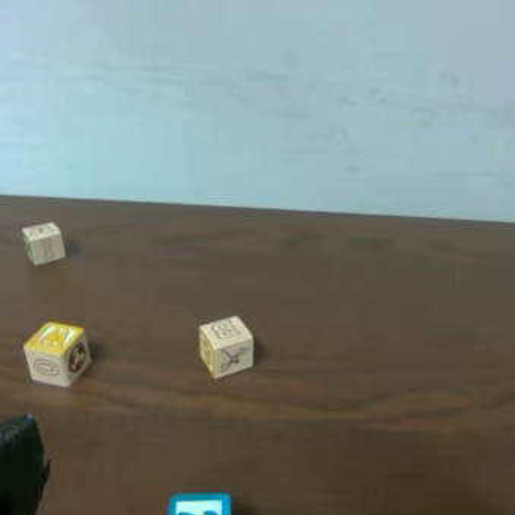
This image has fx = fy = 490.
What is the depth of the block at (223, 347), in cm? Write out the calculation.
True span ≈ 4.0 cm
Edges: (201, 354), (253, 338)
Span in the image = √((253 − 201)² + (354 − 338)²) = 54 px
Distance from the camera = focal length × true span / span in the image = 490 × 4.0 / 54 = 36.3 cm
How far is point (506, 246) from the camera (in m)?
0.57
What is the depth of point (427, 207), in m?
0.63
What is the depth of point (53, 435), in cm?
30.6
